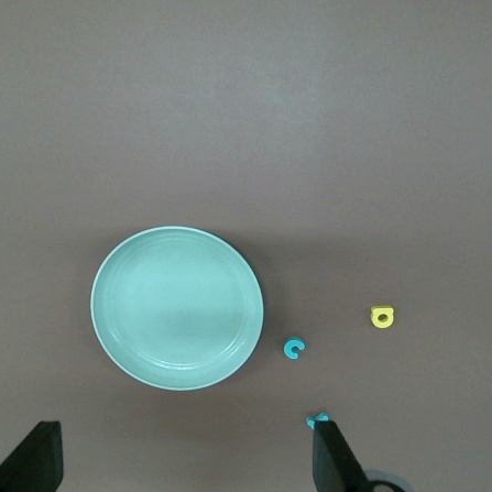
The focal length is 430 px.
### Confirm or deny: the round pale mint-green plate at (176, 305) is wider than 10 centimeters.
yes

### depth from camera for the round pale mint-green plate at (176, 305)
about 50.8 centimeters

